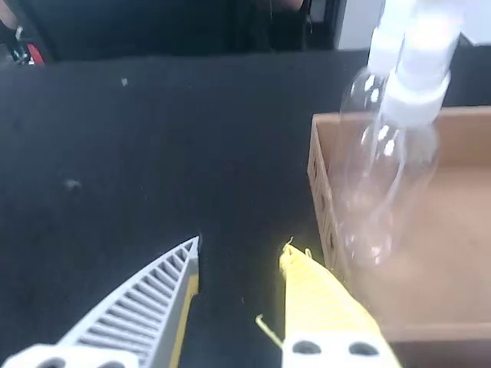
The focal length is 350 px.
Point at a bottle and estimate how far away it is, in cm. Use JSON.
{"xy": [389, 161], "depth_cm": 17.6}
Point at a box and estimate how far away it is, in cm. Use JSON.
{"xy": [426, 295], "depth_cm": 21.2}
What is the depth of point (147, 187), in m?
0.288
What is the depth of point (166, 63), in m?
0.421
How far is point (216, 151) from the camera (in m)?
0.313
